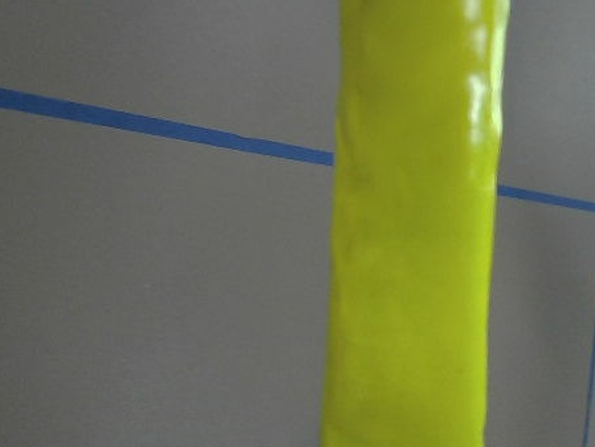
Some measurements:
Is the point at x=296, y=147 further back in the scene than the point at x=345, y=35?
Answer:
yes
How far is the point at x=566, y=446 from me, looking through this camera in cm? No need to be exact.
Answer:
68 centimetres
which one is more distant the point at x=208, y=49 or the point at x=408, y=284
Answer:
the point at x=208, y=49
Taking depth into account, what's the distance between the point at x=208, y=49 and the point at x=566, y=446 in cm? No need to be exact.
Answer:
59 centimetres
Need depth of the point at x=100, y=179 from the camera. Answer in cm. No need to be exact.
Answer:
36 centimetres
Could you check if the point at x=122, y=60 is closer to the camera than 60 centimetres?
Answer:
yes
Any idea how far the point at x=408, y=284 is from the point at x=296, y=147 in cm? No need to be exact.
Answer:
31 centimetres
